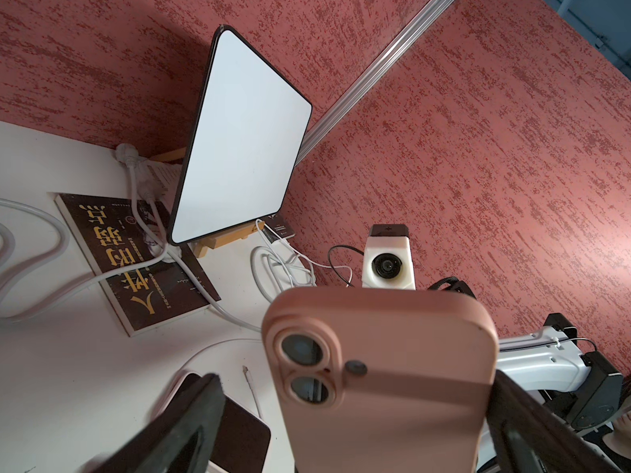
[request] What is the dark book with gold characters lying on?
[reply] The white table
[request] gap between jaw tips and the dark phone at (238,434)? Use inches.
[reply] 14.1 inches.
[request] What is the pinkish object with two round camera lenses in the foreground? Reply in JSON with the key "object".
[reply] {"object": "phone"}
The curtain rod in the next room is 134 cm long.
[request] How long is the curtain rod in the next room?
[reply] 134 cm
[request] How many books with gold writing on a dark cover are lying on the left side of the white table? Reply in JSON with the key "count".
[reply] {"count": 1}
